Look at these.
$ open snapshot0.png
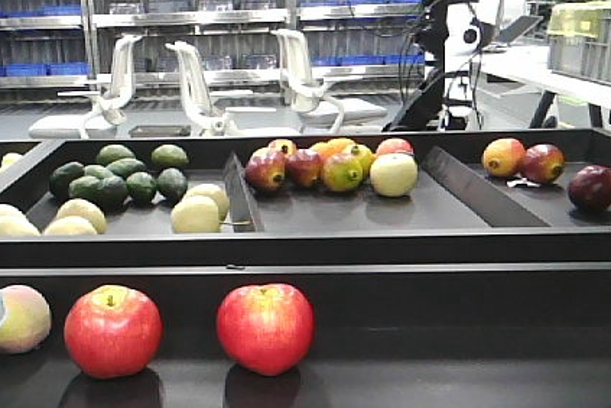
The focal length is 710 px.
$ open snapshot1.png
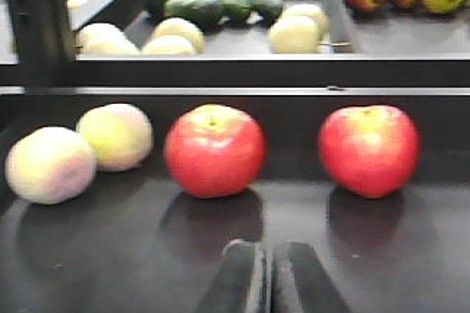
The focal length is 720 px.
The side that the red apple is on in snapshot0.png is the left.
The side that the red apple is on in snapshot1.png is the right.
